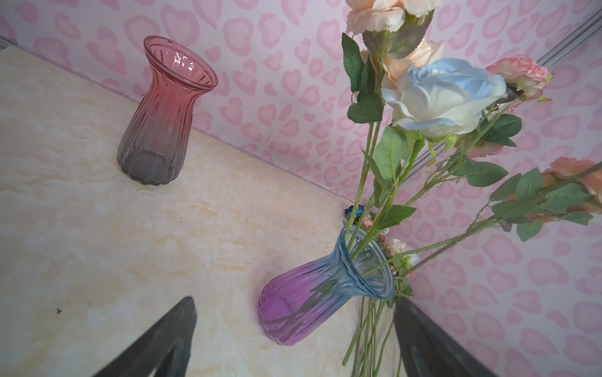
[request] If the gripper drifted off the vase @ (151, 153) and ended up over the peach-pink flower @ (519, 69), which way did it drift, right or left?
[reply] right
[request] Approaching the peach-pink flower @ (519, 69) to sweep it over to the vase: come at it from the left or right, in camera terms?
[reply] right
